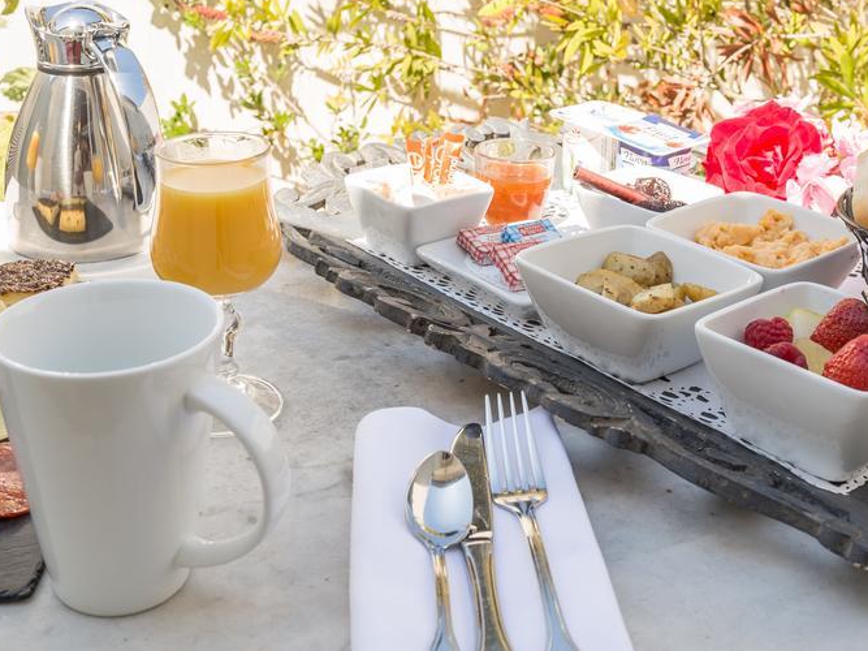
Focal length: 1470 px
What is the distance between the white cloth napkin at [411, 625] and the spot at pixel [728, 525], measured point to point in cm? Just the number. 18.0
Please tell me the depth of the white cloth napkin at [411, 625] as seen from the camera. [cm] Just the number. 59.2
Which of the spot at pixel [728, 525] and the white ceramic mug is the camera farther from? spot at pixel [728, 525]
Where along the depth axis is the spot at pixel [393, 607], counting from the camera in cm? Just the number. 60.0
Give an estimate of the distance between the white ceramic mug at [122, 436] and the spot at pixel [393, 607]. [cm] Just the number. 13.0
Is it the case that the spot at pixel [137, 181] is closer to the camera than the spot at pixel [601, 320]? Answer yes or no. No
